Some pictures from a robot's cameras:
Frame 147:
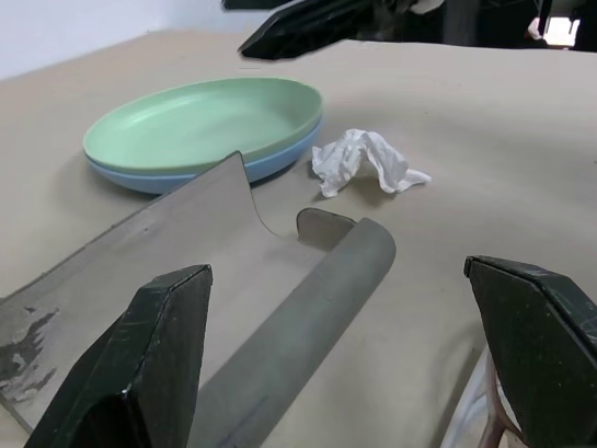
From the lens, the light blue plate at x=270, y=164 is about 11.8 inches away.
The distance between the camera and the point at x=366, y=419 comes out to 6.4 inches.
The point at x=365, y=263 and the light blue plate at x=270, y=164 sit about 5.0 inches from each other.
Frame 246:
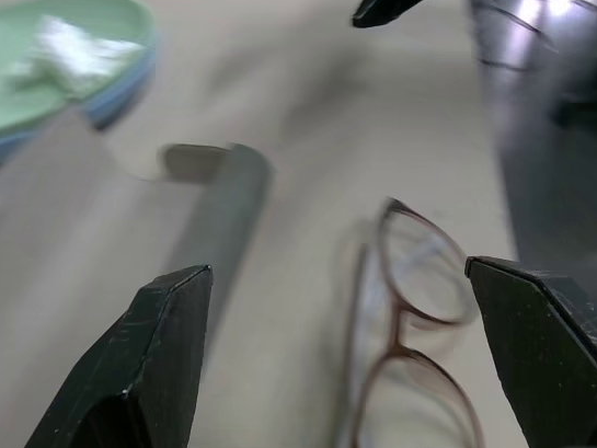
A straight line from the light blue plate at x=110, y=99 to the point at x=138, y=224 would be 3.7 inches long.
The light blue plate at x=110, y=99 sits 10.1 inches from the camera.
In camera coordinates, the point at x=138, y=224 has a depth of 8.3 inches.
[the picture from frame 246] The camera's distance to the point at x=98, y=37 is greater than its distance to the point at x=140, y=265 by 5.3 inches.
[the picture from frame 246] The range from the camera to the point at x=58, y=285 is 7.5 inches.
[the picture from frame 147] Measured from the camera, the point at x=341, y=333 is 7.5 inches away.
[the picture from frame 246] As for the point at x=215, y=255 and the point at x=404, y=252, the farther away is the point at x=404, y=252.
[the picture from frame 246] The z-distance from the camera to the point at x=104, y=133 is 10.2 inches.
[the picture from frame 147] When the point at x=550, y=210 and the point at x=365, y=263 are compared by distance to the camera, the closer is the point at x=365, y=263.
